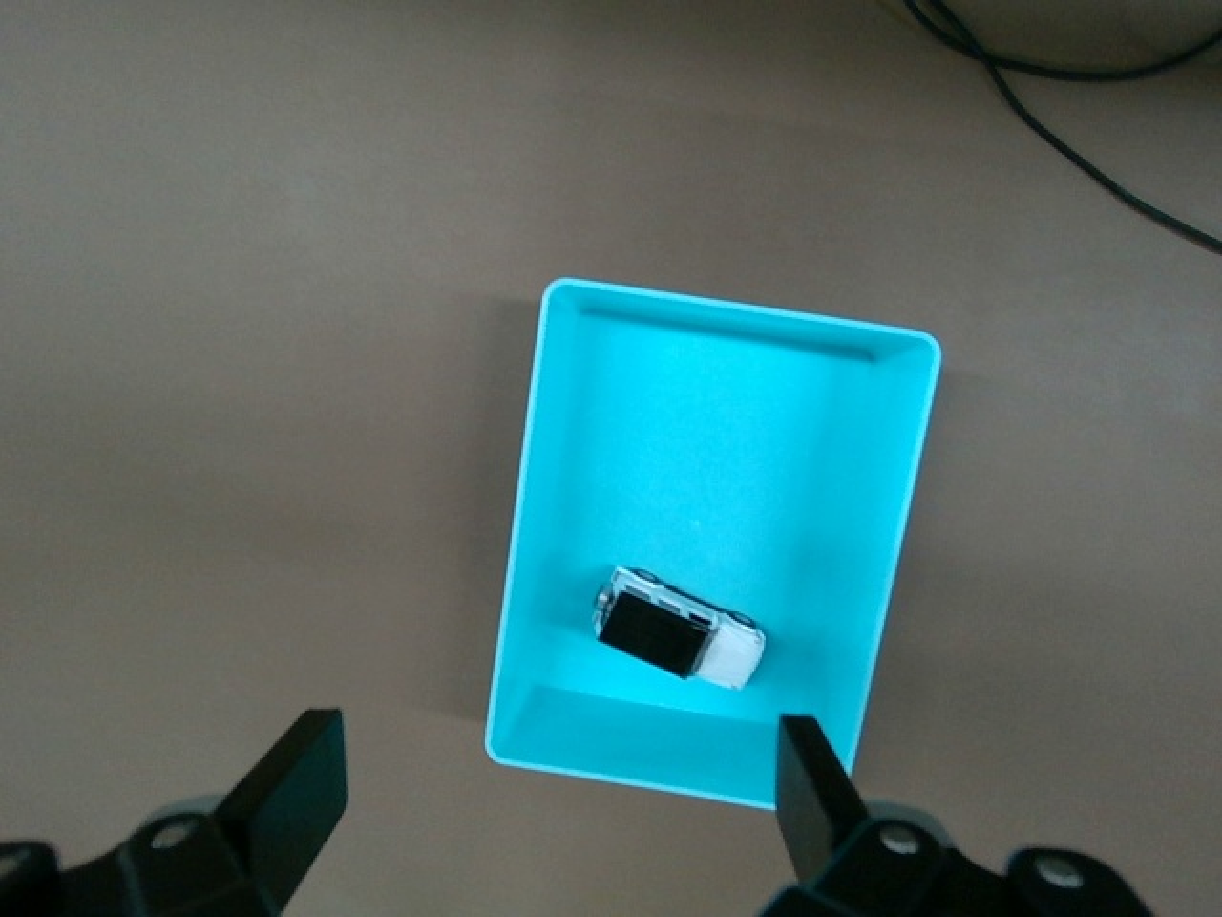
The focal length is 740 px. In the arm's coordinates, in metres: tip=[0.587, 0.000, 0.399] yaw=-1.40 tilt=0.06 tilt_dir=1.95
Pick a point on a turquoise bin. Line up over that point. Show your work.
Turquoise bin: at (728, 447)
Going straight down, the gripper lands at: (624, 485)
Error right in the image ≈ 0.069 m
Error up in the image ≈ 0.026 m
Image right, in the arm's axes = (cos(yaw), sin(yaw)) = (cos(-1.40), sin(-1.40)) = (0.170, -0.985)
Image up, in the arm's axes = (-sin(yaw), cos(yaw)) = (0.985, 0.170)
Move = error right * image right + error up * image up = 0.069 * (0.170, -0.985) + 0.026 * (0.985, 0.170) = (0.037, -0.064) m
Goal = tip + move = (0.587, 0.000) + (0.037, -0.064) = (0.624, -0.064) m
Length of the move = sqrt(0.037^2 + (-0.064)^2) = 0.074 m
Lined up before moving (within 0.02 m)? 0.074 >= 0.02, so no
